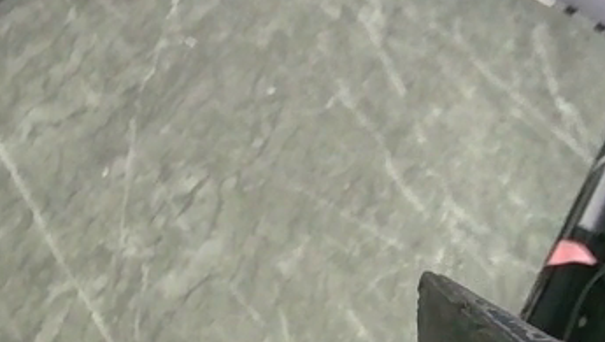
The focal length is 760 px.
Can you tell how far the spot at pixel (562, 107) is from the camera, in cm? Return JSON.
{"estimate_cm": 59.5}
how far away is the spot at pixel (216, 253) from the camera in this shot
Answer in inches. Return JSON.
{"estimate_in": 17.2}
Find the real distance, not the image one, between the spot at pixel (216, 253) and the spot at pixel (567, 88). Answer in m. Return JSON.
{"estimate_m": 0.325}
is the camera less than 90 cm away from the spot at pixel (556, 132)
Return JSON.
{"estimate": true}
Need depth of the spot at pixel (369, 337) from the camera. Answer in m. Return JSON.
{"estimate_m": 0.432}
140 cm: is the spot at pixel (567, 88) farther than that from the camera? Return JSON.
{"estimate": false}
